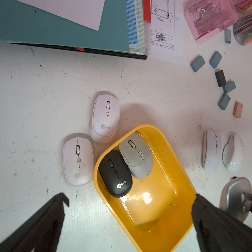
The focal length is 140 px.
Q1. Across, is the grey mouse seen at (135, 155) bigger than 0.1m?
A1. No

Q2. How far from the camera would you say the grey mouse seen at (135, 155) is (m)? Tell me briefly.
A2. 0.294m or so.

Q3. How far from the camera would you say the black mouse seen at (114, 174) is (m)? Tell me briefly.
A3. Close to 0.297m.

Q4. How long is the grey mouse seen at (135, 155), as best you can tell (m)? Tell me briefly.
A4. 0.091m end to end.

